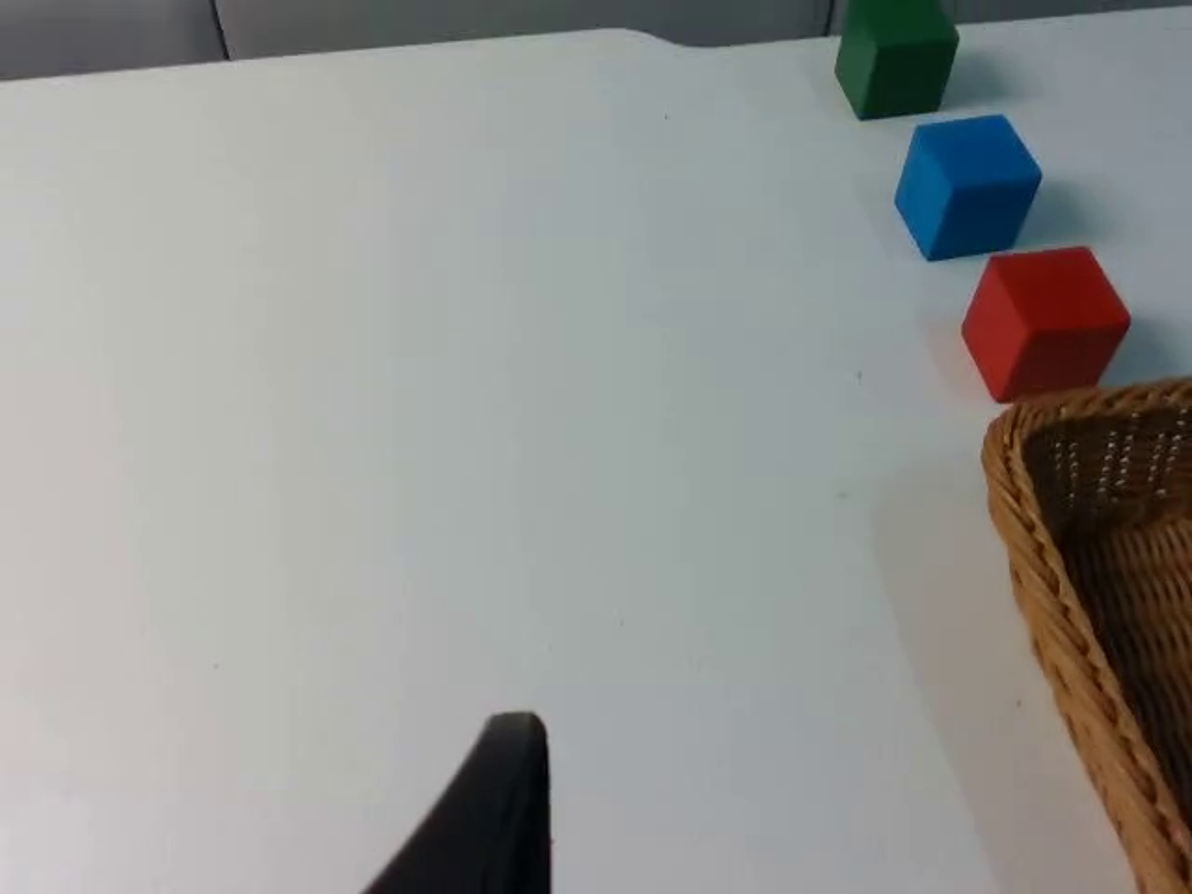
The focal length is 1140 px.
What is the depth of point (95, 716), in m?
0.447
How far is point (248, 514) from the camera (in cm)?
50.1
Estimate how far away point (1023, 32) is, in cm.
72.7
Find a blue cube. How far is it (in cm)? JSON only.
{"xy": [969, 185], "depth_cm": 56.4}
